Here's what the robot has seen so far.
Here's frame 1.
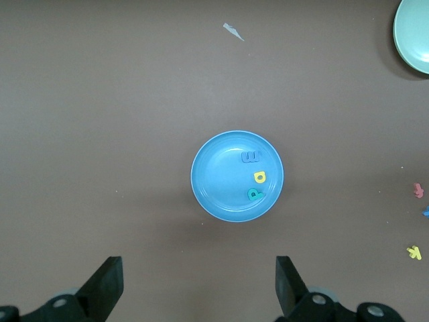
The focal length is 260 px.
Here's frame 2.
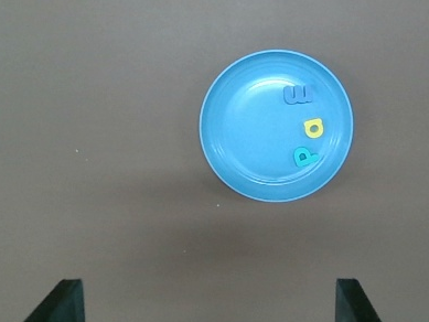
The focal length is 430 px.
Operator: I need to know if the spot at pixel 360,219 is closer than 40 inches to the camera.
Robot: Yes
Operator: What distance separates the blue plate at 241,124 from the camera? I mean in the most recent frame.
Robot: Roughly 22.2 inches.
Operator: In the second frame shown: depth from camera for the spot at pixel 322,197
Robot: The depth is 23.0 inches.
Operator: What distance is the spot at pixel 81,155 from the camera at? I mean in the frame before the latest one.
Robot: Estimated at 22.5 inches.
